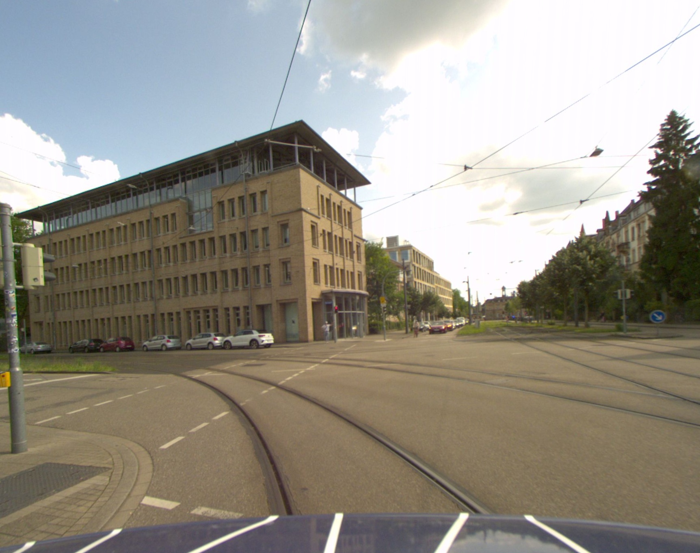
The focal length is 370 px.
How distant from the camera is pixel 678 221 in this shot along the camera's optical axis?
122 ft

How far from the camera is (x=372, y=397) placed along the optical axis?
7.80 metres

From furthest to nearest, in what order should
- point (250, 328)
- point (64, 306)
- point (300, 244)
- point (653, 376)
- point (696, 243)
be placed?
1. point (64, 306)
2. point (696, 243)
3. point (250, 328)
4. point (300, 244)
5. point (653, 376)

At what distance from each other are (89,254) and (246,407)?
4616 cm

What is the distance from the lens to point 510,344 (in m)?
20.8

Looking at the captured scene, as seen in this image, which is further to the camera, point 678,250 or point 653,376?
point 678,250

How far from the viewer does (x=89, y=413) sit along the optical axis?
25.1ft

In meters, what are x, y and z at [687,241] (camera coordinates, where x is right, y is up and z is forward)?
(30.67, 2.95, 35.54)

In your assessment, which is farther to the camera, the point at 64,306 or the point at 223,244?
the point at 64,306

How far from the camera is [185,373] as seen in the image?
13975 millimetres

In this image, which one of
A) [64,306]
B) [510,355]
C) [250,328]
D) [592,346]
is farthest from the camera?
[64,306]

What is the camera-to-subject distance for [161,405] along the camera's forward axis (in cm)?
804

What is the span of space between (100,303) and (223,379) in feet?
129

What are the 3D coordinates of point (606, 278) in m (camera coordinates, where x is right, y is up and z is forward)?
(22.21, -0.35, 33.14)

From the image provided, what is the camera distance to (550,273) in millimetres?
41205

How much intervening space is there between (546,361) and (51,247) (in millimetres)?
56328

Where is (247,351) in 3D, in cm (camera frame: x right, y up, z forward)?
(-744, -536, 2566)

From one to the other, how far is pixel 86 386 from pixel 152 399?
4.88 metres

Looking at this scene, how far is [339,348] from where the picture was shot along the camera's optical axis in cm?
2470

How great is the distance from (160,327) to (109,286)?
9243 mm

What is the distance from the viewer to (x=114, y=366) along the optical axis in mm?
18249

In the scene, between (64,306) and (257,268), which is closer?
(257,268)

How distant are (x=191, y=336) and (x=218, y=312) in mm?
4564
